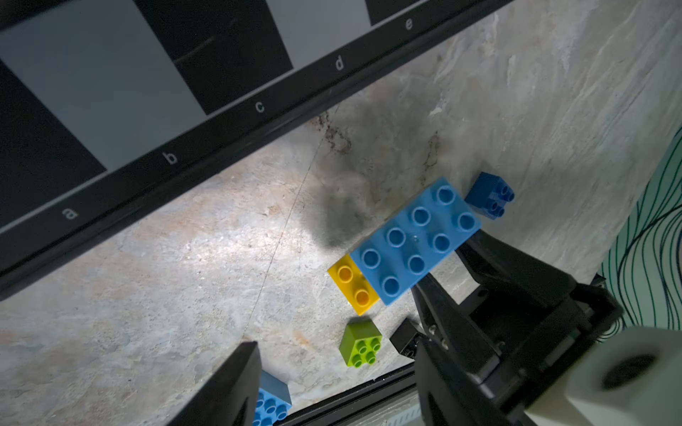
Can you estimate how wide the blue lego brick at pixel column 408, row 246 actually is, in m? 0.03 metres
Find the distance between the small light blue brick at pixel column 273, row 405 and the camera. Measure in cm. I'd estimate 20 centimetres.
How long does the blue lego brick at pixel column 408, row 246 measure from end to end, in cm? It comes to about 7 centimetres.
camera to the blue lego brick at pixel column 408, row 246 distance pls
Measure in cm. Around 14 centimetres.
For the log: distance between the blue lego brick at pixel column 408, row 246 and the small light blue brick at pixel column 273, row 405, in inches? About 7 inches apart.
